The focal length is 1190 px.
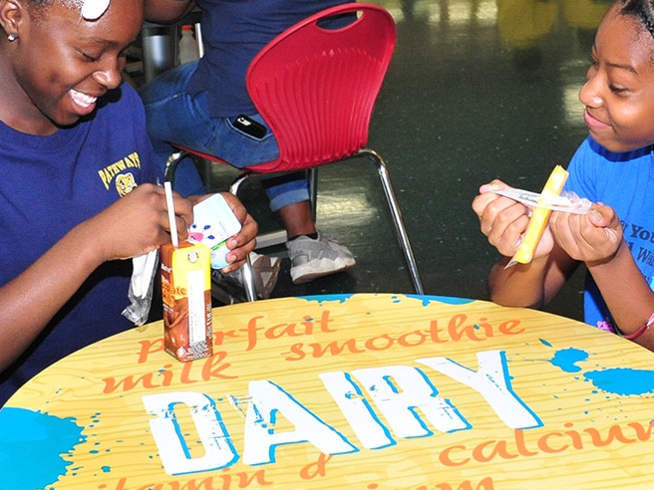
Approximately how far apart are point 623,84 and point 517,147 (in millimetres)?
2788

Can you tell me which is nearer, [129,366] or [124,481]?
[124,481]

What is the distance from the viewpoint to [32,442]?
1331 millimetres

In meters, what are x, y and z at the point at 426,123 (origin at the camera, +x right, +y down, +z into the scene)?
(0.40, -0.49, 4.79)

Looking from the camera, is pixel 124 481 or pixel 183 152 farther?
pixel 183 152

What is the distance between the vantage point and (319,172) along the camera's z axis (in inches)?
172

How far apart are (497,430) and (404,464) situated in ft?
0.43

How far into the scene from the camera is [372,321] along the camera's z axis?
1.64 m

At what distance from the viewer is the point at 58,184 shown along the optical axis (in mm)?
1741

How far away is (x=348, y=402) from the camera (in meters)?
1.41

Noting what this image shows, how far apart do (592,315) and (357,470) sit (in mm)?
714

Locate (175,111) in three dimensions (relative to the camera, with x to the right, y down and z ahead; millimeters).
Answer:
(-398, -354, 3153)

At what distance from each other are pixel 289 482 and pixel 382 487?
0.10 metres

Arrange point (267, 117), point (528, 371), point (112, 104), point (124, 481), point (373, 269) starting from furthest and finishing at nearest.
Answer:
point (373, 269)
point (267, 117)
point (112, 104)
point (528, 371)
point (124, 481)

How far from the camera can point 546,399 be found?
4.61ft

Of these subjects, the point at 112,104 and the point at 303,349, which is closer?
the point at 303,349

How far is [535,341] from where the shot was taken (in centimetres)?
157

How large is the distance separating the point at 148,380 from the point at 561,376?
0.51 meters

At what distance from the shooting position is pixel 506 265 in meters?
1.77

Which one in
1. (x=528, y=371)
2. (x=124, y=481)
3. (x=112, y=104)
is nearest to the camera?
(x=124, y=481)

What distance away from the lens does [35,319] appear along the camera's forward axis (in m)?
1.52

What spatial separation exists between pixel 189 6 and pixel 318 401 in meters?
2.07

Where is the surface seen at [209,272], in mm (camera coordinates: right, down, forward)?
(-145, 34, 1483)
